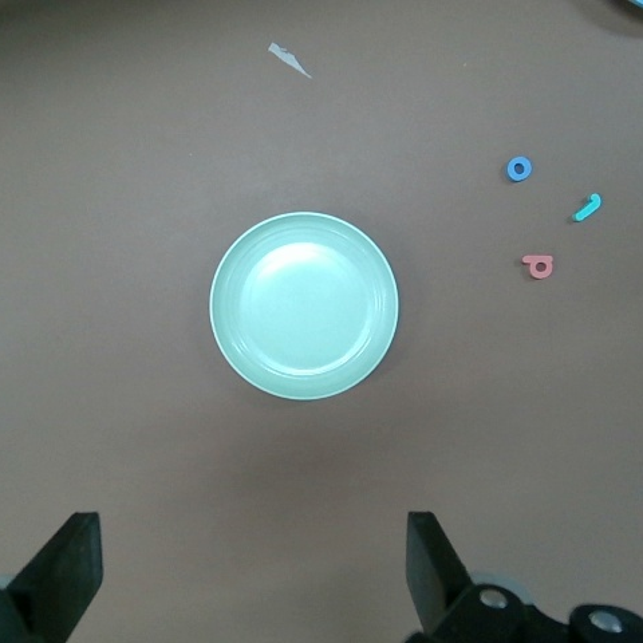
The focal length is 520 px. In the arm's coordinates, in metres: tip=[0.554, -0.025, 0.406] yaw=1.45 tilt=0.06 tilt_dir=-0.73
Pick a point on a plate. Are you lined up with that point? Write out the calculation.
Plate: at (303, 294)
Going straight down, the gripper lands at: (291, 333)
Error right in the image ≈ 0.013 m
Error up in the image ≈ 0.042 m
Image right, in the arm's axes = (cos(yaw), sin(yaw)) = (cos(1.45), sin(1.45)) = (0.121, 0.993)
Image up, in the arm's axes = (-sin(yaw), cos(yaw)) = (-0.993, 0.121)
Move = error right × image right + error up × image up = 0.013 × (0.121, 0.993) + 0.042 × (-0.993, 0.121) = (-0.040, 0.018) m
Goal = tip + move = (0.554, -0.025) + (-0.040, 0.018) = (0.514, -0.007) m
Length of the move = √((-0.040)² + 0.018²) = 0.044 m
Lined up (within 0.02 m)? 0.044 ≥ 0.02, so no
